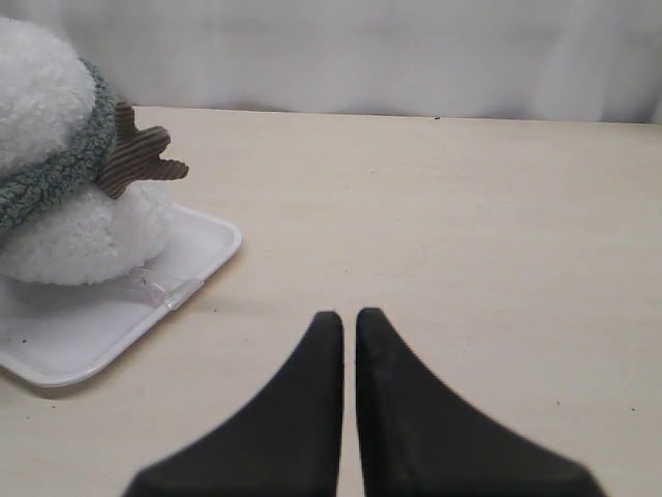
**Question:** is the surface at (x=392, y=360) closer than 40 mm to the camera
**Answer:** No

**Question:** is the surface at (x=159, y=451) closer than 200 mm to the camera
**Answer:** No

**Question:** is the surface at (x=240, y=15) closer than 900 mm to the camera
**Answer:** Yes

